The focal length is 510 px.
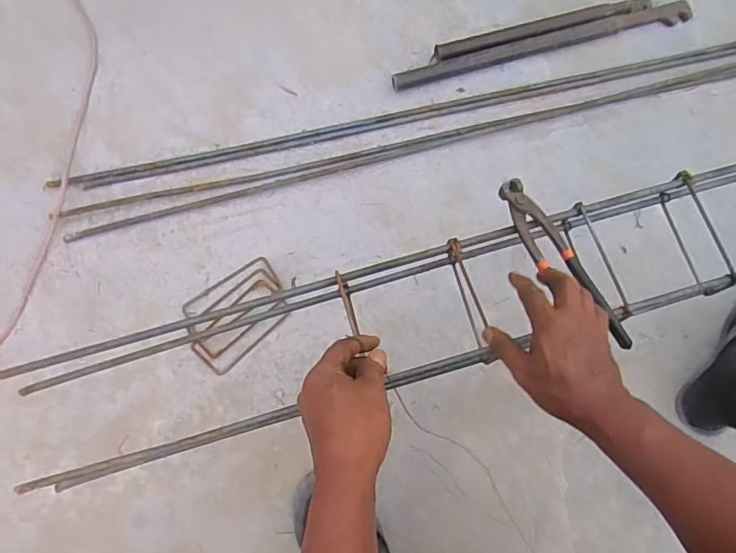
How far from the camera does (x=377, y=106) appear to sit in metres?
0.905

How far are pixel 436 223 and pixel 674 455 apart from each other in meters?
0.567

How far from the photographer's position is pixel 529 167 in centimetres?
86.4

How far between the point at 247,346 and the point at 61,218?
0.362m

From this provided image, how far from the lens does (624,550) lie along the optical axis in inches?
26.46

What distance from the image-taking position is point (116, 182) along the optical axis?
87.6 centimetres

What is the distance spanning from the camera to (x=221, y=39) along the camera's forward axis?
0.951 metres

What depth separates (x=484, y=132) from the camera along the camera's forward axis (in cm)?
88.4

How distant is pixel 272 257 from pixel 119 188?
278 millimetres

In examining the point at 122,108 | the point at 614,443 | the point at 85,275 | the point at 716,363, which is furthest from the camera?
the point at 122,108

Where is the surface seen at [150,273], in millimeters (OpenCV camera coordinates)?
(-339, -1, 833)

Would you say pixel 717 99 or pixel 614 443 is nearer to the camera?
pixel 614 443

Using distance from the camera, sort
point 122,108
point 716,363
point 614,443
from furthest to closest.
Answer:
point 122,108 → point 716,363 → point 614,443

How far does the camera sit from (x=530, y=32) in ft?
3.041

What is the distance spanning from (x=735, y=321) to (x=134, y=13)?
1.125 m

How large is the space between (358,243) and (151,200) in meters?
0.344

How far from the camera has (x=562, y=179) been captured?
851 millimetres

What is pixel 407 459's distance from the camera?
0.714 meters

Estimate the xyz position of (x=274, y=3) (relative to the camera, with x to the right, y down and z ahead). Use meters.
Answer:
(-0.163, -0.481, 0.966)

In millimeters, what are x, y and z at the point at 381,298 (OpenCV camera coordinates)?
(22, 36, 803)

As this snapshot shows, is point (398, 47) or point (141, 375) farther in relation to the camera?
point (398, 47)

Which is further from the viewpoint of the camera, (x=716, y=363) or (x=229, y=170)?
(x=229, y=170)

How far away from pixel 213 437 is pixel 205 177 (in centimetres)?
47.4
